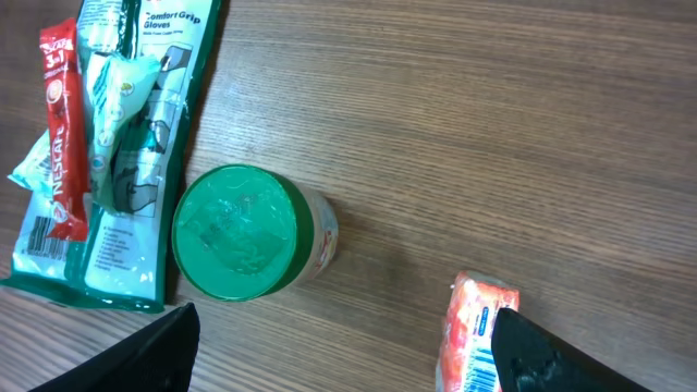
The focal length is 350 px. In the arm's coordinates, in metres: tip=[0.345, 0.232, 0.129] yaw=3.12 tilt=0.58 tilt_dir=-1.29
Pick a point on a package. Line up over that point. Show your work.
Package: at (465, 370)
Going straight down, the gripper lands at: (386, 274)
Offset right in the image ≈ 0.042 m
Offset up in the image ≈ -0.038 m
Image right, in the arm's axes = (cos(yaw), sin(yaw)) = (cos(3.12), sin(3.12)) = (-1.000, 0.022)
Image up, in the arm's axes = (-sin(yaw), cos(yaw)) = (-0.022, -1.000)
Move = offset right × image right + offset up × image up = 0.042 × (-1.000, 0.022) + (-0.038) × (-0.022, -1.000) = (-0.041, 0.039) m
Goal = tip + move = (0.345, 0.232) + (-0.041, 0.039) = (0.304, 0.271) m
Length of the move = √((-0.041)² + 0.039²) = 0.057 m
Already lined up (within 0.02 m)? 0.057 ≥ 0.02, so no
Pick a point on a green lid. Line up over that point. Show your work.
Green lid: at (243, 229)
Going straight down, the gripper lands at: (386, 274)
Offset right in the image ≈ -0.061 m
Offset up in the image ≈ 0.027 m
Image right, in the arm's axes = (cos(yaw), sin(yaw)) = (cos(3.12), sin(3.12)) = (-1.000, 0.022)
Image up, in the arm's axes = (-sin(yaw), cos(yaw)) = (-0.022, -1.000)
Move = offset right × image right + offset up × image up = -0.061 × (-1.000, 0.022) + 0.027 × (-0.022, -1.000) = (0.060, -0.028) m
Goal = tip + move = (0.345, 0.232) + (0.060, -0.028) = (0.405, 0.204) m
Length of the move = √(0.060² + (-0.028)²) = 0.066 m
Already lined up (within 0.02 m)? 0.066 ≥ 0.02, so no
